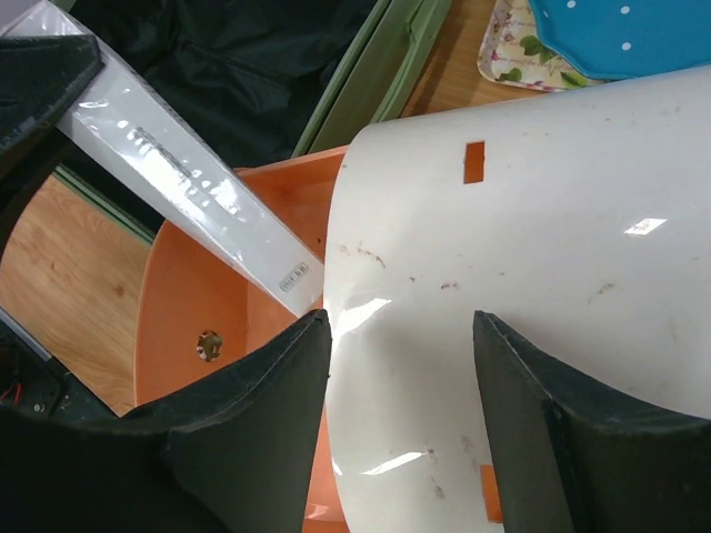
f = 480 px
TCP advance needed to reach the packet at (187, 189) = 6.8cm
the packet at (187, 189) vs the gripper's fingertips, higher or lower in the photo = Higher
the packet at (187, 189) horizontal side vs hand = Left
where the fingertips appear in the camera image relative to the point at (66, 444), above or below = Above
